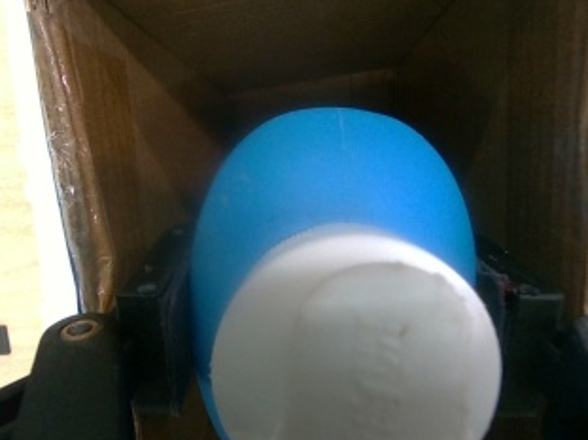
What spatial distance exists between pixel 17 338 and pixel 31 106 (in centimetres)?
16.5

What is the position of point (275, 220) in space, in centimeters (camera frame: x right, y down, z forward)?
(-0.3, 0.0, 7.0)

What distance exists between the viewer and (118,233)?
0.243 feet

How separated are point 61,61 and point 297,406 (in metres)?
0.062

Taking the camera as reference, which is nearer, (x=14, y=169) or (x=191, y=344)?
(x=191, y=344)

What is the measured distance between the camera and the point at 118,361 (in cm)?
6.0

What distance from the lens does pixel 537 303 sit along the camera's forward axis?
7.0 cm

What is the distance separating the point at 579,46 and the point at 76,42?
8.9cm

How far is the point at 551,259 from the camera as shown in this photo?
0.250ft

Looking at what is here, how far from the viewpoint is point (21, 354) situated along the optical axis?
28.6cm

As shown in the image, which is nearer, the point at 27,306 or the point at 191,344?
the point at 191,344

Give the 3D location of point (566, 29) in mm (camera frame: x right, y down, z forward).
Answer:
(52, -37, 81)

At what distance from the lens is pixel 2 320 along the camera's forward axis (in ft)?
0.931

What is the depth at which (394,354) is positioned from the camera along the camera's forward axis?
55mm

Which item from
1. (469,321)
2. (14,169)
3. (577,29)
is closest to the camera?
(469,321)

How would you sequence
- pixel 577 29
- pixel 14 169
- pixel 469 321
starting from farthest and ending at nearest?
pixel 14 169, pixel 577 29, pixel 469 321

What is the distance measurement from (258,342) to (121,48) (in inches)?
2.51

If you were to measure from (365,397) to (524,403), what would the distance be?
0.038 meters

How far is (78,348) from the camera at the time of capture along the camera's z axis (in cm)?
6.2

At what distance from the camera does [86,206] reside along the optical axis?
0.070 m

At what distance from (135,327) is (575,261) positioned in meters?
0.075

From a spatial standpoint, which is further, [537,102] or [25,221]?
[25,221]

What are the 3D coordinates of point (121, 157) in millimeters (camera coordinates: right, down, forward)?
(-33, -12, 77)
